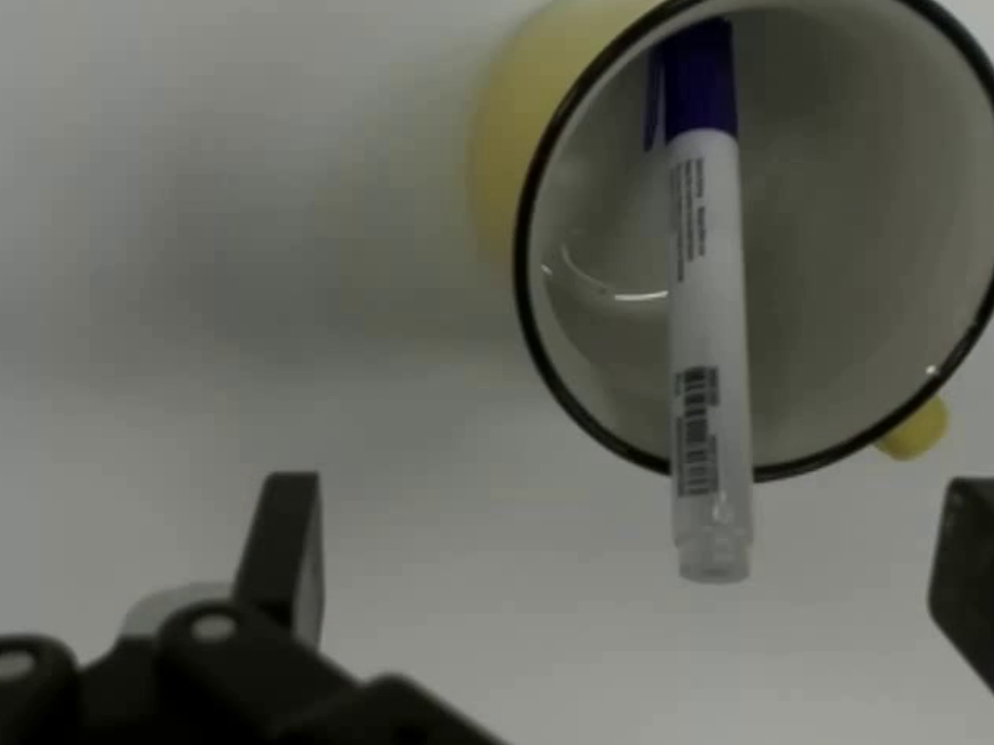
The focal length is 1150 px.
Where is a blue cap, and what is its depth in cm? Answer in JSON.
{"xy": [697, 57], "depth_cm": 24.8}
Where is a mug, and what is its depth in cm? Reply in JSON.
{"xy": [885, 193], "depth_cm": 24.4}
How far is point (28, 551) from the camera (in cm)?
31.0
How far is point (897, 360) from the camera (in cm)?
23.1
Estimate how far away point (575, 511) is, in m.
0.327
